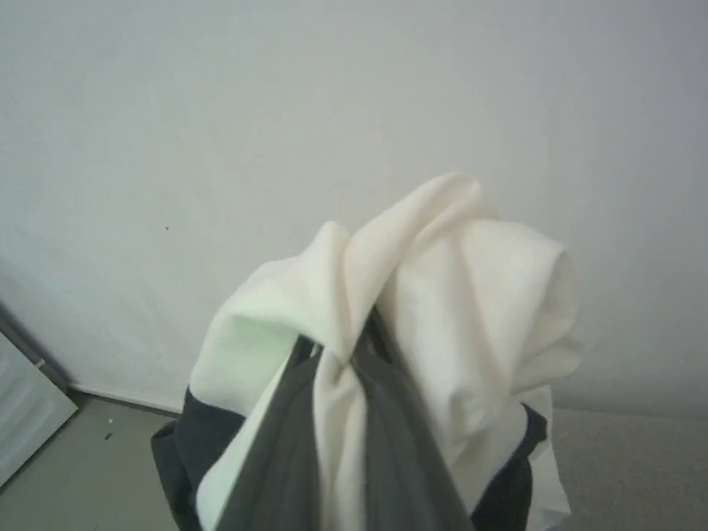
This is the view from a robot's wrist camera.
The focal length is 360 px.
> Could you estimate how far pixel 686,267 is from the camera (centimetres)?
32.6 centimetres
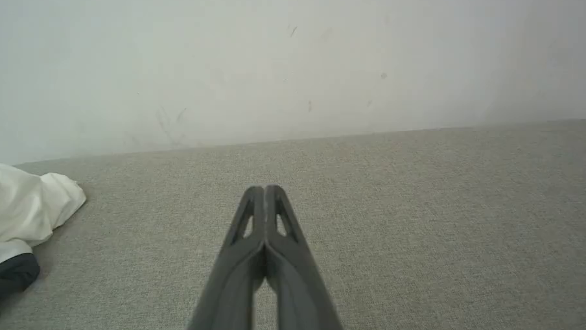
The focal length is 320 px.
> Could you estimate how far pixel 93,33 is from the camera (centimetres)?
45.8 centimetres
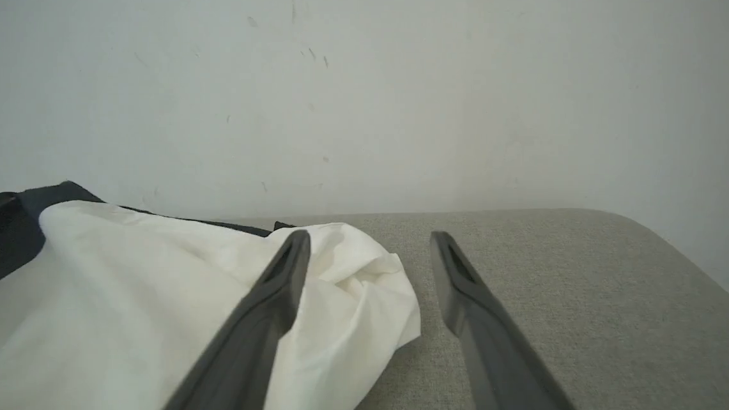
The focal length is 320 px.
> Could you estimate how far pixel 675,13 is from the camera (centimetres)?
36.9 centimetres
